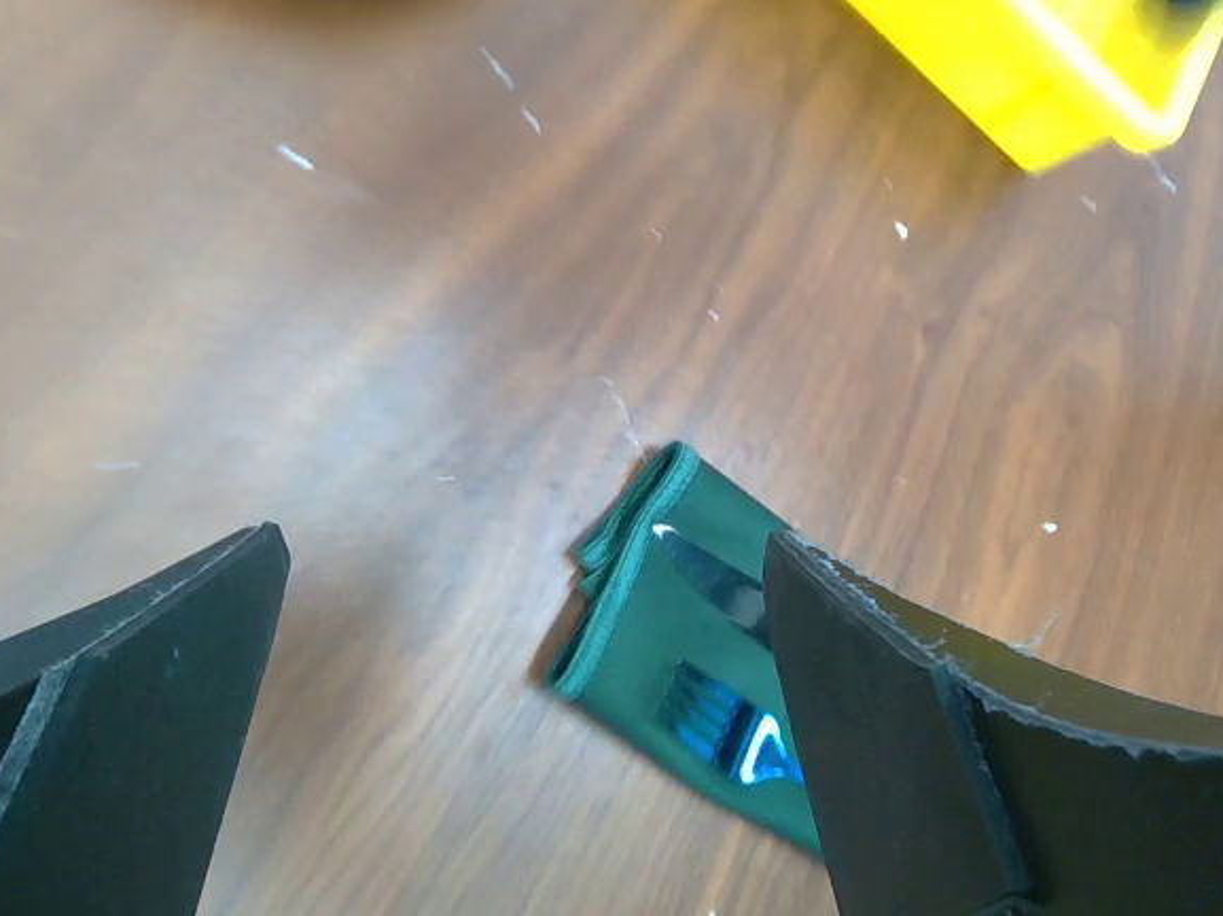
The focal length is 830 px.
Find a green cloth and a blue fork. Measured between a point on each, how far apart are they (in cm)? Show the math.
Green cloth: at (645, 624), depth ≈ 26.1 cm
Blue fork: at (725, 730), depth ≈ 26.5 cm
Difference across the image ≈ 4.4 cm
Depth difference = 26.5 − 26.1 = 0.4 cm
Total distance = √(difference across the image² + depth difference²) = √(4.4² + 0.4²) = 4.4 cm
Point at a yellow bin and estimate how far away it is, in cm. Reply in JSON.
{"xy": [1054, 68], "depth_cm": 32.3}
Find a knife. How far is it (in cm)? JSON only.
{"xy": [734, 592], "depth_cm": 27.7}
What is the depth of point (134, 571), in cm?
22.9
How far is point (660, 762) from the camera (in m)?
0.26
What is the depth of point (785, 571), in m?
0.13
